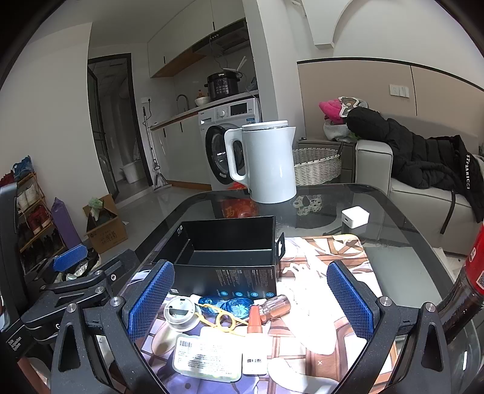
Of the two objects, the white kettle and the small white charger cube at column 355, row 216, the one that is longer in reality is the white kettle.
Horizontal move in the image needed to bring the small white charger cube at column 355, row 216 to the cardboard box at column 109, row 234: left.
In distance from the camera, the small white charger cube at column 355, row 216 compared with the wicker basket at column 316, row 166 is closer.
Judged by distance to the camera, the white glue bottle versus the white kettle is closer.
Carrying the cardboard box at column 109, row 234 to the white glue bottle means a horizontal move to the right in the frame.
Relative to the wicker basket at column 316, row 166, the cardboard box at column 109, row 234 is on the left in the image.
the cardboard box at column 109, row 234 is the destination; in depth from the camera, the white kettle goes farther
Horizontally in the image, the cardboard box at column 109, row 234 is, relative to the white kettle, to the left.
